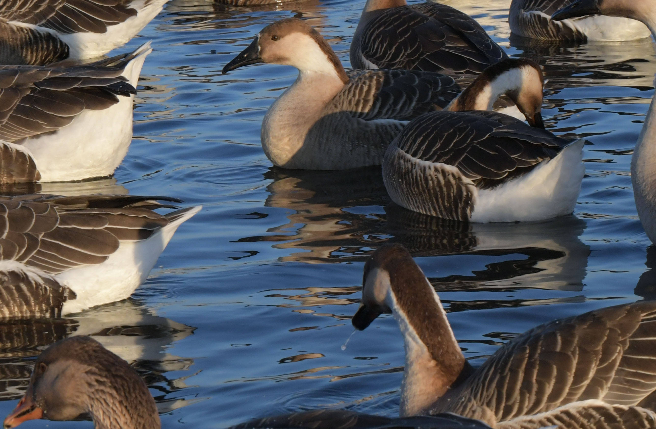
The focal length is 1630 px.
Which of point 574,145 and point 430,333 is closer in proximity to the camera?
point 430,333

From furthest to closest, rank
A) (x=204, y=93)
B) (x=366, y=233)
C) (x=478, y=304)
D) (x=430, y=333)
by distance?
(x=204, y=93) → (x=366, y=233) → (x=478, y=304) → (x=430, y=333)

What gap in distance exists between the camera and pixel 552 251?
9964mm

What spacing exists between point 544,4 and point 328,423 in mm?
9797

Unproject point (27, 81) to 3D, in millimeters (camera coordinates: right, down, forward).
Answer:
(-2147, -951, 11570)

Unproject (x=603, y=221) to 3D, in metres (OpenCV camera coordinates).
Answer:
(1.76, 0.04, 10.58)

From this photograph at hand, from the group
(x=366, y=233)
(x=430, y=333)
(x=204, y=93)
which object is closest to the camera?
(x=430, y=333)

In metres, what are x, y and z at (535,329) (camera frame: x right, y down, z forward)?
(0.88, 0.49, 7.01)

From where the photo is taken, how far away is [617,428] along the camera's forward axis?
268 inches

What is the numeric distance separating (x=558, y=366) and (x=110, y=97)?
18.0 ft

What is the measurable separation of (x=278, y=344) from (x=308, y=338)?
0.53 ft

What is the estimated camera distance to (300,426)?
628 cm

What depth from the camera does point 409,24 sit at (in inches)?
540

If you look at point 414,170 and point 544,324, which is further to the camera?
point 414,170

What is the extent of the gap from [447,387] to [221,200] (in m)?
4.57

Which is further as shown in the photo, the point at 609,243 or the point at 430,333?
the point at 609,243

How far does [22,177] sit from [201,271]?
254cm

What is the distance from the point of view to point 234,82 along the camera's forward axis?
1480 cm

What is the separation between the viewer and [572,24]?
1545 centimetres

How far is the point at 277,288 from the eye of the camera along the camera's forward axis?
9.34 meters

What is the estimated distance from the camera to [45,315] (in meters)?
9.15

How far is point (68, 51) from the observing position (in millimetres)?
15227

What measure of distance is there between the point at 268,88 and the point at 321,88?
2643 millimetres
